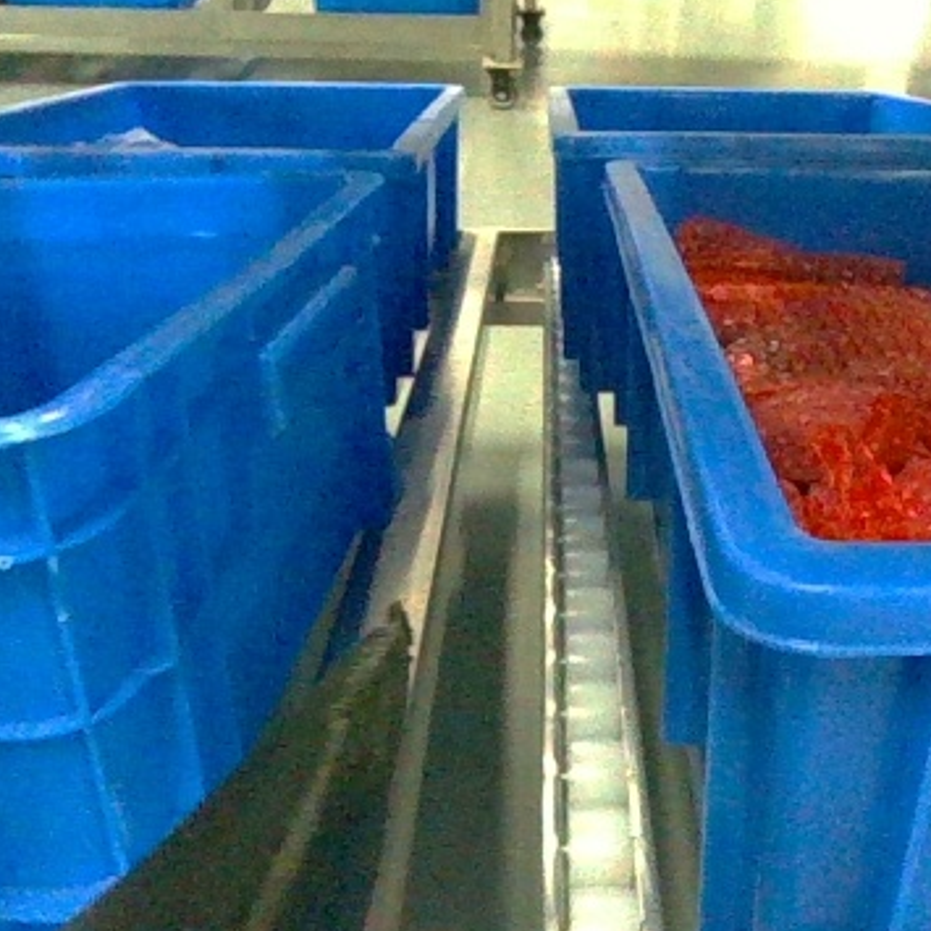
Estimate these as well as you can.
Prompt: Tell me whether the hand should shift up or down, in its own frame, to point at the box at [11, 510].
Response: down

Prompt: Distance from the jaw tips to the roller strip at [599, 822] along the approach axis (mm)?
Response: 172

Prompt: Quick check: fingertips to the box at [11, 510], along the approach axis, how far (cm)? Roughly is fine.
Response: 11

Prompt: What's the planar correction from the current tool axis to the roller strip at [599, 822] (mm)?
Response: right 3; down 235

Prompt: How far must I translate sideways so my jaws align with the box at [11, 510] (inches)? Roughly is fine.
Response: left 5

